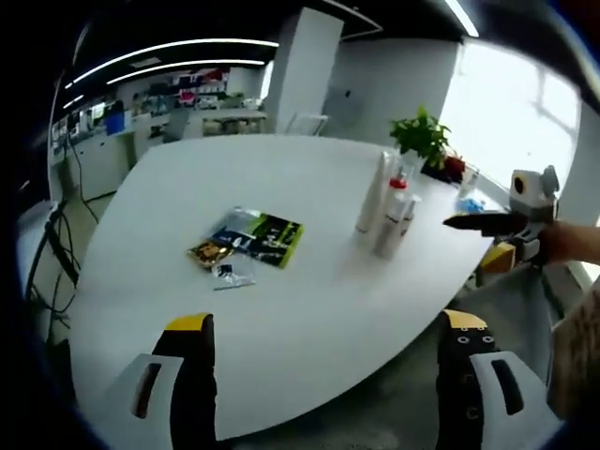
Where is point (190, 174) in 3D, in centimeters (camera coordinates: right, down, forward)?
(-38.9, -16.9, 48.9)

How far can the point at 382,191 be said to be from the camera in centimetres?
31.8

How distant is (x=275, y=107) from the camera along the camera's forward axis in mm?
2336

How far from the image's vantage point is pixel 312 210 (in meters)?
0.45

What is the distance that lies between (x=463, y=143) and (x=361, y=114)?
1.64 meters

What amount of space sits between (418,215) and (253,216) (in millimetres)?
468

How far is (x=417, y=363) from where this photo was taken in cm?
20.3

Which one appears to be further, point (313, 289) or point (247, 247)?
point (247, 247)

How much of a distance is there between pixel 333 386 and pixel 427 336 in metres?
0.17

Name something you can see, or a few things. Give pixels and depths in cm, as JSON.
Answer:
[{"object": "potted plant", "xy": [425, 139], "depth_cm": 86.6}, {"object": "large white rounded meeting table", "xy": [309, 244], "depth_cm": 35.5}]

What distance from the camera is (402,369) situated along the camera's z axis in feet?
0.64

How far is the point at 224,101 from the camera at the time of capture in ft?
10.64

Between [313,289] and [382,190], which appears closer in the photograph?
[313,289]

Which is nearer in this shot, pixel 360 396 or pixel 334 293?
pixel 360 396

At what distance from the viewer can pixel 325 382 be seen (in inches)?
6.75

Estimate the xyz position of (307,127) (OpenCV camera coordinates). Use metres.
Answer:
(-0.086, -0.739, 1.276)

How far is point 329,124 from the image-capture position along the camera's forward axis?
3.26 metres

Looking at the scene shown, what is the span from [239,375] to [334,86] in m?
3.92
